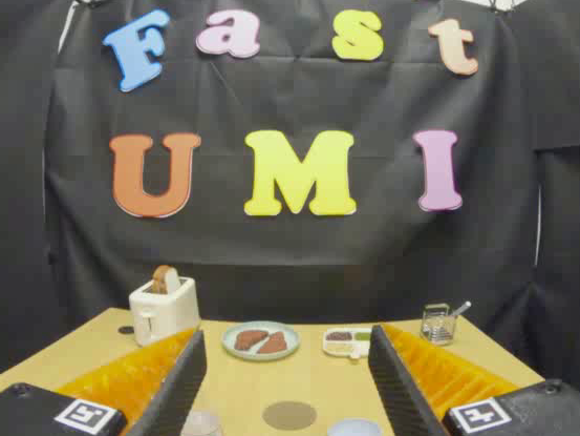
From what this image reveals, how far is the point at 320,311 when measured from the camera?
1.058 m

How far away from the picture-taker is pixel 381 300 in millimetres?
1074

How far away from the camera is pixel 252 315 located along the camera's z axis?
104.4 cm

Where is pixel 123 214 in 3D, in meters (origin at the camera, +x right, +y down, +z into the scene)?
(-0.546, -0.007, 1.036)

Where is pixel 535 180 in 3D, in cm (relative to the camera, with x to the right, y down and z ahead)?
(92.6, -15.0, 105.2)

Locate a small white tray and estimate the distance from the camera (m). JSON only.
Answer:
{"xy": [346, 343], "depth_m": 0.817}

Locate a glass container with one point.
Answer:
(438, 323)

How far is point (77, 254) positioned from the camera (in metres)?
1.017

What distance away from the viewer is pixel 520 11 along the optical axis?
3.094ft

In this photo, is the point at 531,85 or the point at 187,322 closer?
the point at 187,322

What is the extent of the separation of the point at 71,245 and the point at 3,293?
1.079 feet

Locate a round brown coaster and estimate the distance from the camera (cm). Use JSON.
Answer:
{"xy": [290, 415], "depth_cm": 52.2}

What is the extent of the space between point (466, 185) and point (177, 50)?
1153 millimetres

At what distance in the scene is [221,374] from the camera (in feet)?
2.177

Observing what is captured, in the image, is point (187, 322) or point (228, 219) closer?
point (187, 322)

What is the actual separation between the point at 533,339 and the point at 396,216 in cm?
81.8

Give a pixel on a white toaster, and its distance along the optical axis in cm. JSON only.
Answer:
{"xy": [164, 308], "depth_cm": 73.5}

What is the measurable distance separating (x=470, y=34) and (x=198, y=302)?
5.022ft

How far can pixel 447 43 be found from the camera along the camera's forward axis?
3.469ft

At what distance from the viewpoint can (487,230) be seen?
3.526 ft
